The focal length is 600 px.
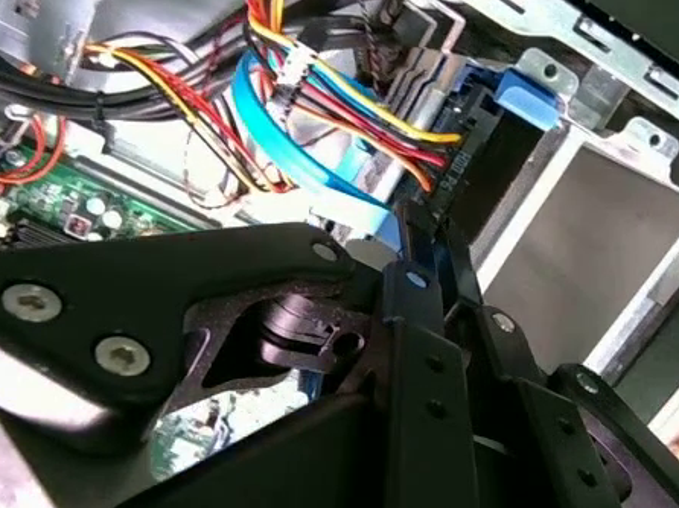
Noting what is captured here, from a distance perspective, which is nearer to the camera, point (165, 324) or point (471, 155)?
point (165, 324)

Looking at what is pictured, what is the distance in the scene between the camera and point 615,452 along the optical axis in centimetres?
10.5

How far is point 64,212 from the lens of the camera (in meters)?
0.313

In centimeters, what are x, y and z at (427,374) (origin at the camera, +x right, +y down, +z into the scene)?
(1.3, 1.8, 8.9)

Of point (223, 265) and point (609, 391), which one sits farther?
point (609, 391)

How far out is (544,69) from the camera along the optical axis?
155 mm

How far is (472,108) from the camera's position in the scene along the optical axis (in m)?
0.163

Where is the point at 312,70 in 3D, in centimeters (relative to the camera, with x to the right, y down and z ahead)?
(-0.6, -4.5, 15.0)

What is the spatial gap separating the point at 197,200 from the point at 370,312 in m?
0.223

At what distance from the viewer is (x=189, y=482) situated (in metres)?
0.066

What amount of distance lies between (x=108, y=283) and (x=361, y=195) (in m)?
0.085

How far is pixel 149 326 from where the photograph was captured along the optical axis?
0.254 feet

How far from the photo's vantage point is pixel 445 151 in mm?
159

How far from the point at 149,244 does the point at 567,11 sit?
0.110 metres

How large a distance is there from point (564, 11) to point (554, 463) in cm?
10.7

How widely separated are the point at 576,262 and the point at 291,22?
150mm

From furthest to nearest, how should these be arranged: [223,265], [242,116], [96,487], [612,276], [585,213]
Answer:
[585,213] → [612,276] → [242,116] → [223,265] → [96,487]

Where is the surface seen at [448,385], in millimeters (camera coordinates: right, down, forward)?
(16, 20, 89)

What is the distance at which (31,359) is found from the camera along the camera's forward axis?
66 mm

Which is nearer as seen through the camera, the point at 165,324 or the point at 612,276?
the point at 165,324

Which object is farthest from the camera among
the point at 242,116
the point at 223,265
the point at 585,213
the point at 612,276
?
the point at 585,213

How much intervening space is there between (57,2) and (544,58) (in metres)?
0.189

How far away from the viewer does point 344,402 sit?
0.088m
